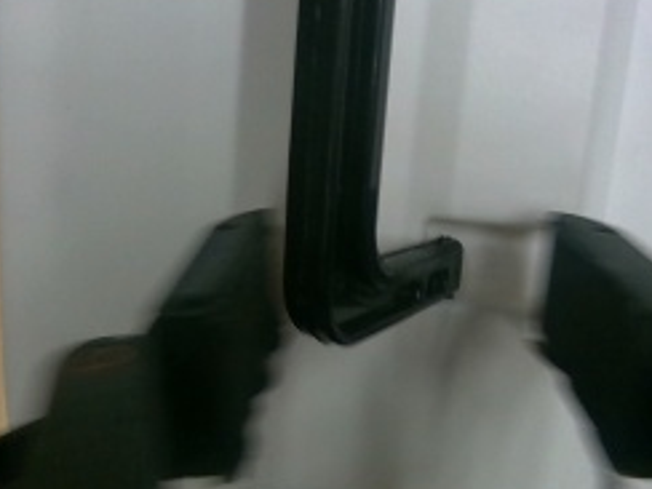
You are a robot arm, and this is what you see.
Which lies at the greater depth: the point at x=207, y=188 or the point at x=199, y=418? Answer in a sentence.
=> In this photo, of the point at x=207, y=188 and the point at x=199, y=418, the more distant one is the point at x=207, y=188.
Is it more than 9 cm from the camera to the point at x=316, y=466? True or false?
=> True
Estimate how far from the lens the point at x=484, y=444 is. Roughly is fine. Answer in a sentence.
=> The distance between the lens and the point at x=484, y=444 is 11 cm.
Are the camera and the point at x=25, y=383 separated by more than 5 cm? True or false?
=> True
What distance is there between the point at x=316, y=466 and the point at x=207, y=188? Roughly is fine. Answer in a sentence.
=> In the real scene, the point at x=316, y=466 and the point at x=207, y=188 are separated by 6 cm, point to point.
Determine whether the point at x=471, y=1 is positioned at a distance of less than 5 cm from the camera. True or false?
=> False
